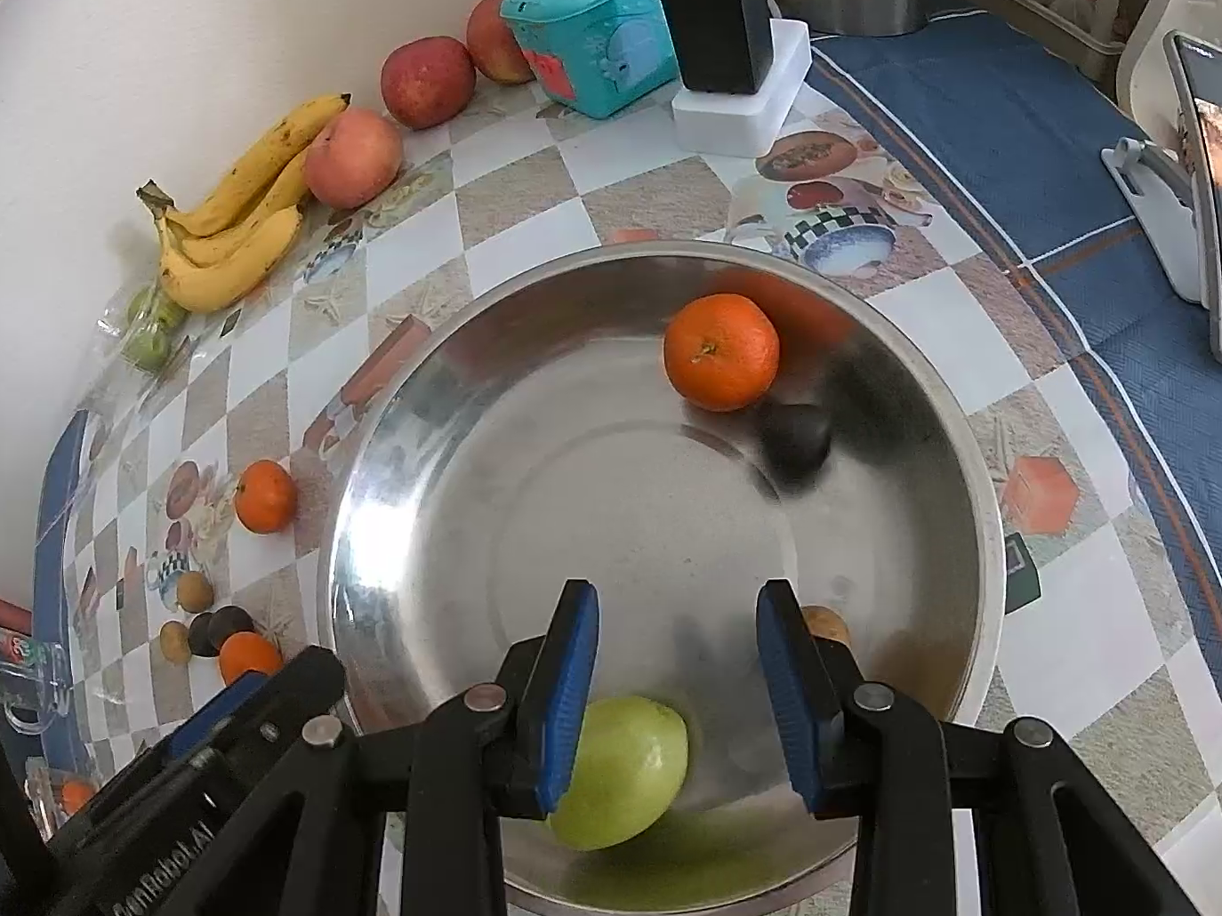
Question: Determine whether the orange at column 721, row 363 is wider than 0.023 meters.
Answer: Yep

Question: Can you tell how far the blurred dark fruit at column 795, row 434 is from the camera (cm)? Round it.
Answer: ~18 centimeters

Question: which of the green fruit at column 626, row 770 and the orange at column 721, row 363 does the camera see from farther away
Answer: The orange

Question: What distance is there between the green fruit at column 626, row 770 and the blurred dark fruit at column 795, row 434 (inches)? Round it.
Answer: ~5 inches

